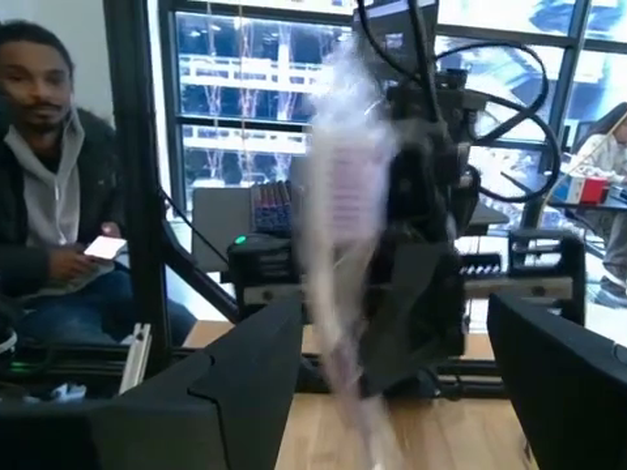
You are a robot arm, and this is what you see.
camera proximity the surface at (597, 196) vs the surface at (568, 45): the surface at (597, 196)
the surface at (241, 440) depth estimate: 0.07 m
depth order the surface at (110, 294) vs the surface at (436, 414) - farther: the surface at (110, 294)
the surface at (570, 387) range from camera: 0.07 m
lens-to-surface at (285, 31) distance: 3.06 m
